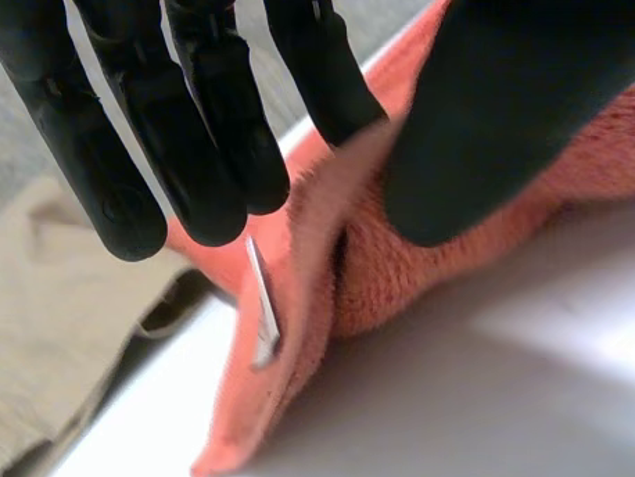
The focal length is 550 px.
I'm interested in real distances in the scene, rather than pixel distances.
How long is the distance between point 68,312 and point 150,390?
79 millimetres

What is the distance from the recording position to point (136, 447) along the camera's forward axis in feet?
0.831

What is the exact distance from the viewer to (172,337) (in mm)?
326

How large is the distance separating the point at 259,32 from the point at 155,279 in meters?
0.412

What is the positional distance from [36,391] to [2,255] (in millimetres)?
106

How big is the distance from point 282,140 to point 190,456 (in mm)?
479

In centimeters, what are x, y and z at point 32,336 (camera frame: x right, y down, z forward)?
(-17.5, 6.0, 32.2)

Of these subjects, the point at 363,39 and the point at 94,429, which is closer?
the point at 94,429

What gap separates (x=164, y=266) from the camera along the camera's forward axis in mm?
331

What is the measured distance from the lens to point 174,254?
338mm

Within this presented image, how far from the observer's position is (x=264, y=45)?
2.110ft

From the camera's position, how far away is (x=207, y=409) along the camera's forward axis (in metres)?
0.243

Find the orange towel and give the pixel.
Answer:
[391, 247]

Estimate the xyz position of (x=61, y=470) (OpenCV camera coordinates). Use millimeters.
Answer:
(-138, 125, 280)

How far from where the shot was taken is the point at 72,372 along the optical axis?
1.014 ft

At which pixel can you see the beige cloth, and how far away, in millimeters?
(3, 344), 324 millimeters

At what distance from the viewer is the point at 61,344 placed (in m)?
0.316
